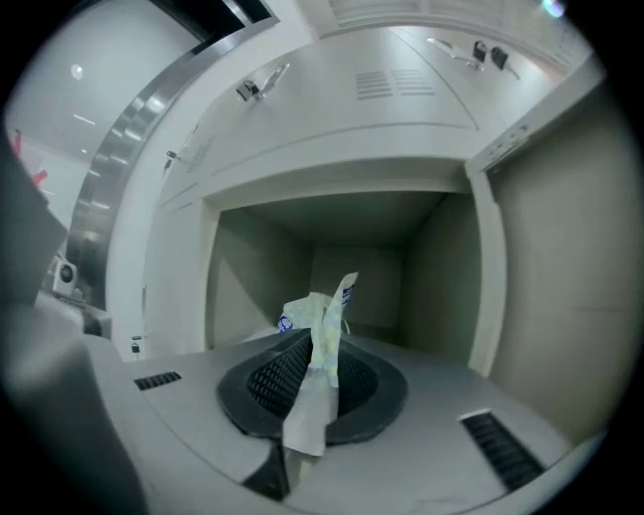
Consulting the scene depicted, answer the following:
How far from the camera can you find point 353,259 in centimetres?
47.5

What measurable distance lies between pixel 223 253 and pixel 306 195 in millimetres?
171

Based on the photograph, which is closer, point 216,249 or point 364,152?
point 364,152

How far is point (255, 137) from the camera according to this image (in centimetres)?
13.1

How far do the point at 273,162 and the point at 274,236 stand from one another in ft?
0.748

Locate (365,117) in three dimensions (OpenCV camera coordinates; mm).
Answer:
(34, -103, 87)

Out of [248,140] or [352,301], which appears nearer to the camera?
[248,140]

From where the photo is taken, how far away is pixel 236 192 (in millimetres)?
134

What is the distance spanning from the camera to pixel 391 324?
408 mm

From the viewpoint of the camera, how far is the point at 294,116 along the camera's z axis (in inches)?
4.52

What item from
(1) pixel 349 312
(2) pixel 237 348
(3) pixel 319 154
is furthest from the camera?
(1) pixel 349 312

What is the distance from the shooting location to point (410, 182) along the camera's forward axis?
0.088 m

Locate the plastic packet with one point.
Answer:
[324, 301]

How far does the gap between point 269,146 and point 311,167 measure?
2.37 inches

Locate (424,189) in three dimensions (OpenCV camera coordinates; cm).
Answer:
(7.3, -4.7, 9.0)

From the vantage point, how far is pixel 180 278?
143 mm

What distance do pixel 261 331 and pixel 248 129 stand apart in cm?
35.6

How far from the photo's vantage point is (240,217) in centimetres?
23.8
